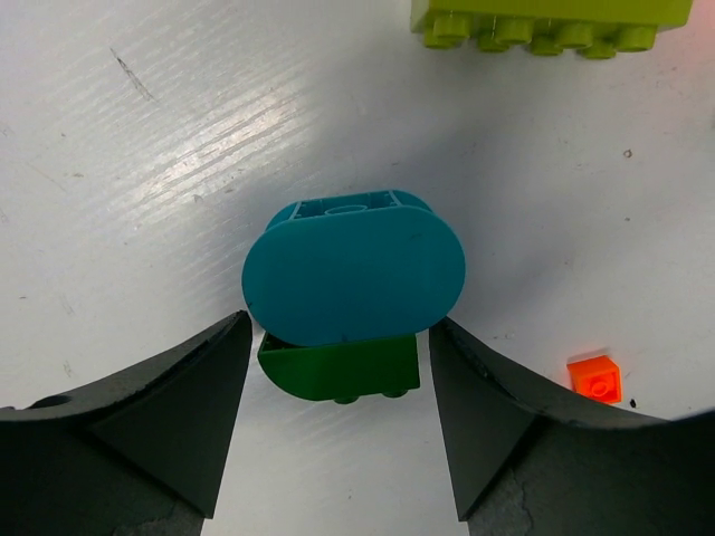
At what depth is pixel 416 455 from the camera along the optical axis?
0.598 feet

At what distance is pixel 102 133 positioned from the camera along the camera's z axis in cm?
13.8

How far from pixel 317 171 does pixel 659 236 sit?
0.123 metres

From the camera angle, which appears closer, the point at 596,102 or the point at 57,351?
the point at 596,102

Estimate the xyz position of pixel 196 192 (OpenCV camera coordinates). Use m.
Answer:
(-0.053, -0.026, 0.145)

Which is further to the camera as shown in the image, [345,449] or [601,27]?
[345,449]

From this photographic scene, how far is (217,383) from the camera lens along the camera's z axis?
114 millimetres

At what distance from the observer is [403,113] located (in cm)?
13.9

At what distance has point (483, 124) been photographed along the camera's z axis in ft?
0.460

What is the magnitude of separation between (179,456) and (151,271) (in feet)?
0.268

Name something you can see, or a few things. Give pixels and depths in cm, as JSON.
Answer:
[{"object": "teal oval lego", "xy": [352, 268], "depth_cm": 11.7}, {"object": "dark green brick", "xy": [341, 366], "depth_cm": 12.8}]

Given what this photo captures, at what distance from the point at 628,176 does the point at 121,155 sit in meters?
0.169

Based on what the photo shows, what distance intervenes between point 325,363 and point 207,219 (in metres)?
0.064

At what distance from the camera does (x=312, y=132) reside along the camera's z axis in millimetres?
140

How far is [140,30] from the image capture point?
129 mm

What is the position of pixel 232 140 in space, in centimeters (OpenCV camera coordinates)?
(-3.9, -4.2, 14.0)

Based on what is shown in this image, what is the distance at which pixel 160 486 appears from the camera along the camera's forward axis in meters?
0.082

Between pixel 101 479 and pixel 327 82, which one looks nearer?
pixel 101 479
